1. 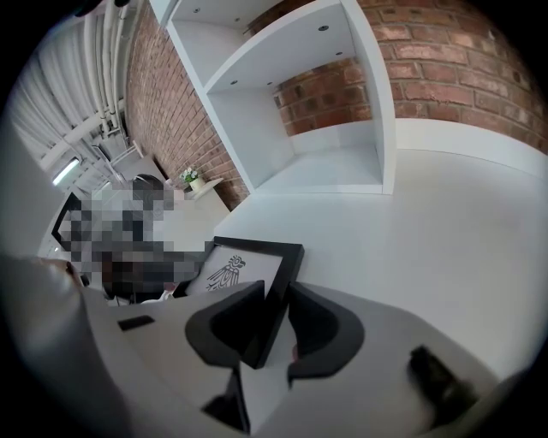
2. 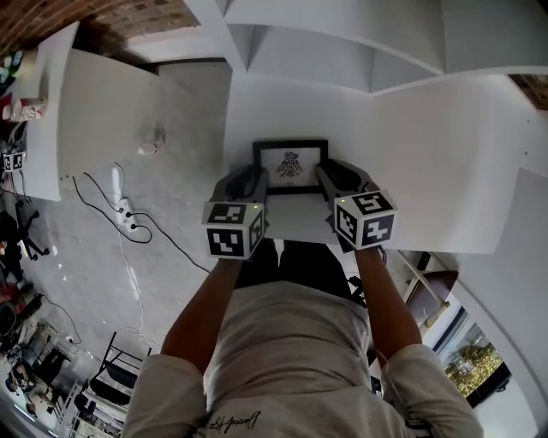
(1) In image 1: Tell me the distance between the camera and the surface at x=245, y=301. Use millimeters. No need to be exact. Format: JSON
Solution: {"estimate_mm": 78}
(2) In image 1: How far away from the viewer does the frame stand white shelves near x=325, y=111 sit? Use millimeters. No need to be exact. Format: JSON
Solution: {"estimate_mm": 341}
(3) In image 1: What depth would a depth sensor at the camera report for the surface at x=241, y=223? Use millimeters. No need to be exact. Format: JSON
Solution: {"estimate_mm": 234}
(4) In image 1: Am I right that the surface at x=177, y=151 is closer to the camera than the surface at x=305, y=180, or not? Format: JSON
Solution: {"estimate": false}
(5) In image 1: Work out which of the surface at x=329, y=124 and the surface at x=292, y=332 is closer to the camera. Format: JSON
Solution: {"estimate": "surface at x=292, y=332"}
